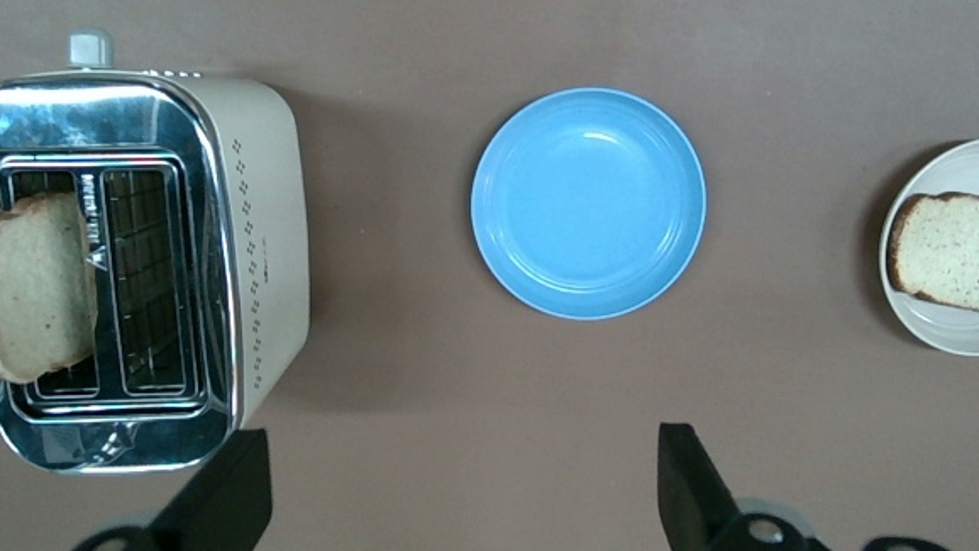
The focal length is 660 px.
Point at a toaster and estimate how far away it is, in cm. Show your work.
Position in the image: (178, 163)
Edge pixels: (130, 72), (142, 470)
Size in pixels = √((142 − 130)² + (470 − 72)²) = 398 px
True size ≈ 24.6 cm
Depth = focal length × true size / size in pixels = 660 × 24.6 / 398 = 40.8 cm
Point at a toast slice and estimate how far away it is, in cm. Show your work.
Position in the image: (27, 277)
Edge pixels: (29, 197), (29, 380)
Size in pixels = 380 − 197 = 183 px
True size ≈ 10.4 cm
Depth = focal length × true size / size in pixels = 660 × 10.4 / 183 = 37.5 cm
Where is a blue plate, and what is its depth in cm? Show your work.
Position in the image: (590, 200)
Edge pixels: (471, 204), (705, 204)
Size in pixels = 705 − 471 = 234 px
True size ≈ 20.0 cm
Depth = focal length × true size / size in pixels = 660 × 20.0 / 234 = 56.4 cm
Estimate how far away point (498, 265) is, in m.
0.562
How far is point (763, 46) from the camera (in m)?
0.561
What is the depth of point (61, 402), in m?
0.397
